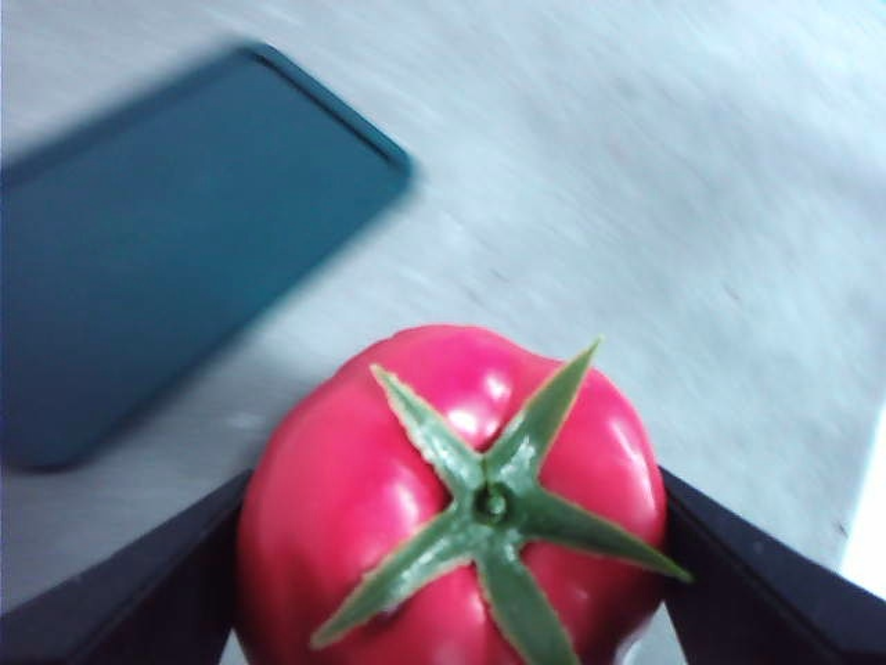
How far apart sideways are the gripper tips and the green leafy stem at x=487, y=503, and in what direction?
right 5 mm

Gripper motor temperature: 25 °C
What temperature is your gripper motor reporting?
25 °C

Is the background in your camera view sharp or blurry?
The background is blurry, as if smeared by motion or out of focus.

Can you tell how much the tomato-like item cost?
No, its price can't be told from the photo.

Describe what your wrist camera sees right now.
A shiny red tomato, or a model of one, with a star-shaped green top is close to the camera at the bottom of the view, with dark gripper parts on both sides of it. Behind it is a pale grey surface, with a flat, dark teal object with rounded corners on the left.

